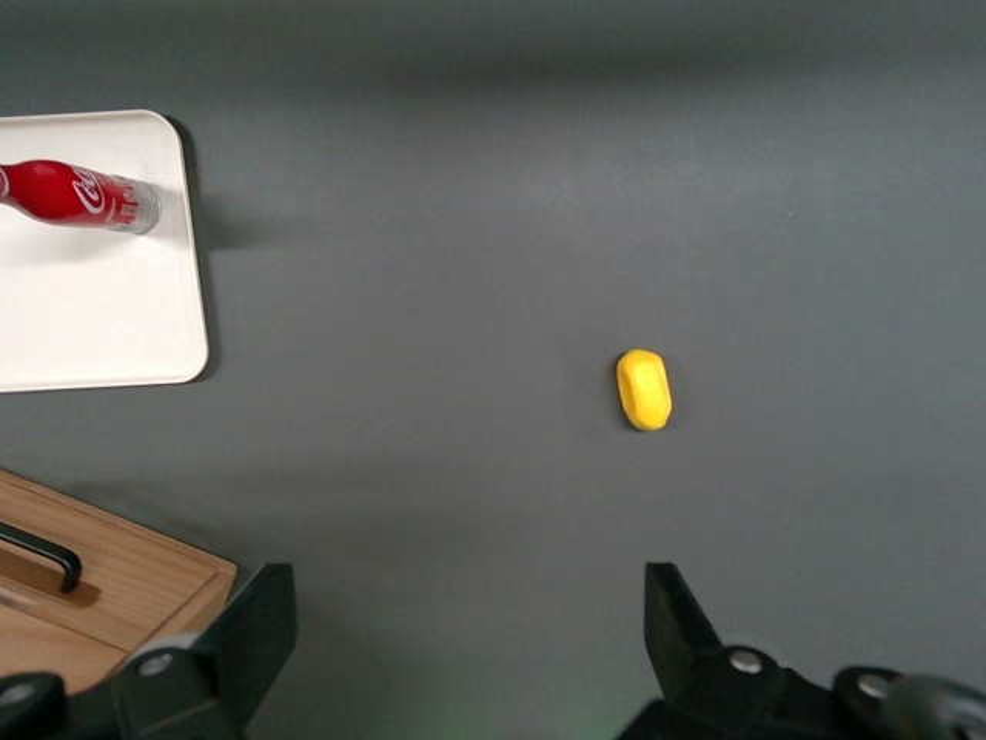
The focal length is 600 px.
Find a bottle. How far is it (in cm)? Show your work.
Position in the image: (79, 198)
Edge pixels: (75, 225), (83, 167)
Size in the image = √((83 - 75)² + (225 - 167)²) = 59 px
Real size ≈ 4.9 cm
Distance = focal length · real size / size in the image = 600 · 4.9 / 59 = 49.8 cm
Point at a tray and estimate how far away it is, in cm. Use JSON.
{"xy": [91, 324], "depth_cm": 60.3}
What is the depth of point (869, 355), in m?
0.61
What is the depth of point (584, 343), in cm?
60.6
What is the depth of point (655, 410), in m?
0.57
